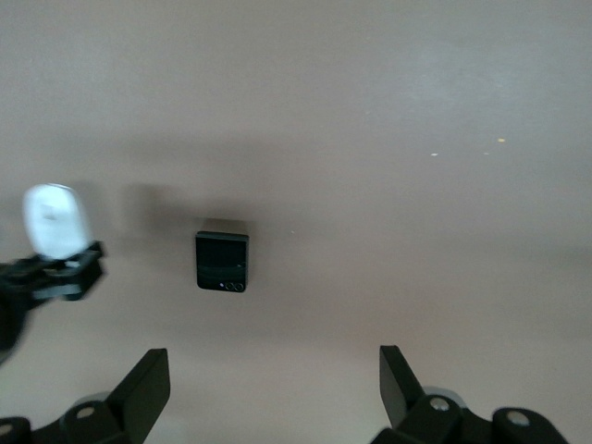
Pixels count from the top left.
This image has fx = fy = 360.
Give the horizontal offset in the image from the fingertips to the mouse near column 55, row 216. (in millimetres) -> Looks like 259 millimetres to the left.
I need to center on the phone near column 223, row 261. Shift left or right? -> My answer: left.
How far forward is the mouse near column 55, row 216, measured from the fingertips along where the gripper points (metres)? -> About 0.242 metres along the axis.
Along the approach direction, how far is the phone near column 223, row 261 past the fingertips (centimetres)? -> The phone near column 223, row 261 is 32.4 centimetres ahead.
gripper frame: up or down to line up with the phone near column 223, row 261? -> Move down.
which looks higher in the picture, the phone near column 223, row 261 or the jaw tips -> In the picture, the phone near column 223, row 261 appears higher than the jaw tips.
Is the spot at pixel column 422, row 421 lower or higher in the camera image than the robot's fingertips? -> In the camera image, the spot at pixel column 422, row 421 appears lower than the robot's fingertips.
